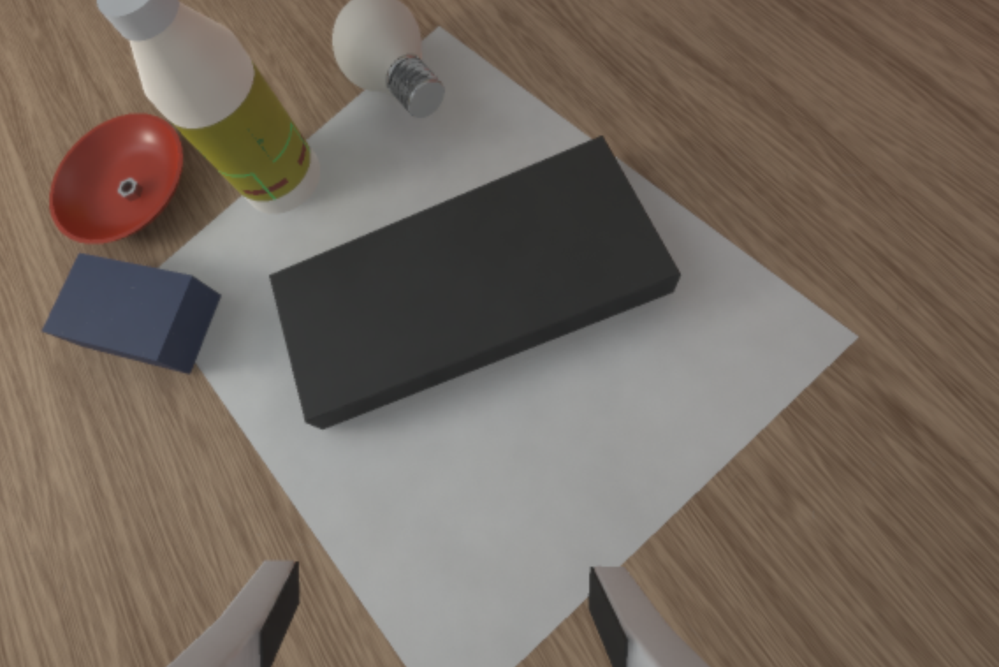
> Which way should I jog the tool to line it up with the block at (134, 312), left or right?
Left
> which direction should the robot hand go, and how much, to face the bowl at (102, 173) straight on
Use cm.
24.1 centimetres to the left, then 13.7 centimetres up
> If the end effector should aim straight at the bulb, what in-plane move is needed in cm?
3.5 centimetres to the left, then 19.5 centimetres up
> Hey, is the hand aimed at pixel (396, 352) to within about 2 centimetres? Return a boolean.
False
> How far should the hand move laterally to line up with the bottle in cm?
11.2 centimetres to the left
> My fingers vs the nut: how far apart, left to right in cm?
21.2 centimetres to the left
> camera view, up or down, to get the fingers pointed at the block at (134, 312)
Up
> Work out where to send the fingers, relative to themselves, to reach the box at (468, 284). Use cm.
1.2 centimetres to the right, then 6.3 centimetres up, then 17.3 centimetres forward
